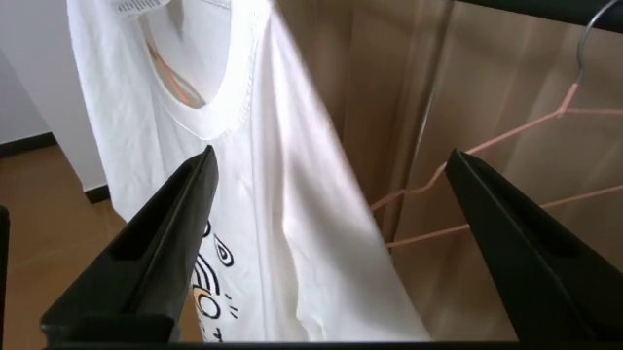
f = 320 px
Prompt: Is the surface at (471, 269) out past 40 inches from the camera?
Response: No.

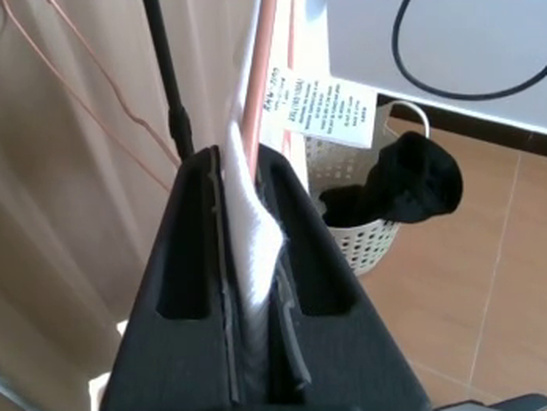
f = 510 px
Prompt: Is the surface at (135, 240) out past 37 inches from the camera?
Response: Yes.

